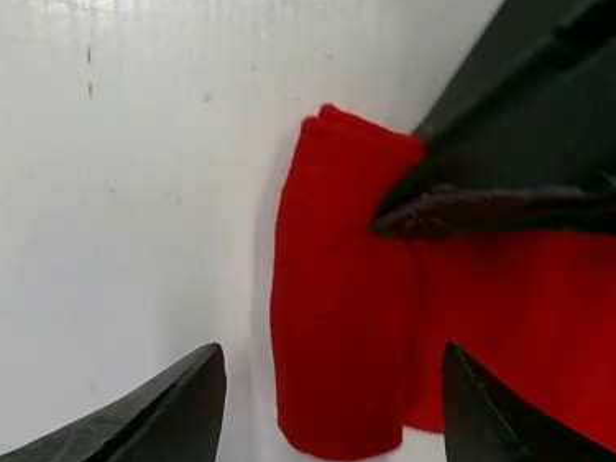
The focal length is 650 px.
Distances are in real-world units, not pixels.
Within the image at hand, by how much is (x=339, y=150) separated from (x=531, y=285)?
0.07 m

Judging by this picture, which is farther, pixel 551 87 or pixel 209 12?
pixel 209 12

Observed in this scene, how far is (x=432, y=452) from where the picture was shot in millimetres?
187

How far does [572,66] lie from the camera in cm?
10.6

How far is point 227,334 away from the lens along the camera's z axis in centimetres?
17.4

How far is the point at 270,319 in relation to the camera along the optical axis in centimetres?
16.1

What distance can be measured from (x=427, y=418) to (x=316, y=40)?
0.342ft

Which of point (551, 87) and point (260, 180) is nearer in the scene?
point (551, 87)

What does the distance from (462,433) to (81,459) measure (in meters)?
0.06

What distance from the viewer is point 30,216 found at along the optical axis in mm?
163

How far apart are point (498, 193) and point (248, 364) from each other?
91 millimetres

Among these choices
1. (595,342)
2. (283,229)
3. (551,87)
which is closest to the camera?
(551,87)

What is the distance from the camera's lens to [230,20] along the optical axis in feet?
0.52

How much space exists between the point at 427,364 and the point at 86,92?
10.9 centimetres

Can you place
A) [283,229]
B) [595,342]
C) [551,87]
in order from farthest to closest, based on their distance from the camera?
[595,342]
[283,229]
[551,87]

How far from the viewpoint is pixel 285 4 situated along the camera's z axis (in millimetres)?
159

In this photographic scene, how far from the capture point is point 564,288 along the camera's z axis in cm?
17.0

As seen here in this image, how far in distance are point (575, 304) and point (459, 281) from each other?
1.41 inches

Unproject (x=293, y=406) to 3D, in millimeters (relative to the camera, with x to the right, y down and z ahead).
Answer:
(-4, 44, 158)

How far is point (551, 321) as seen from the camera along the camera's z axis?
172 mm

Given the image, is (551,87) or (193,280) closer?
(551,87)

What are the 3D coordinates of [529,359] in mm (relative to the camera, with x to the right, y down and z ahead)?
(62, 36, 174)

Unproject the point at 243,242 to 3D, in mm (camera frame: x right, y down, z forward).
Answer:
(-16, 3, 169)
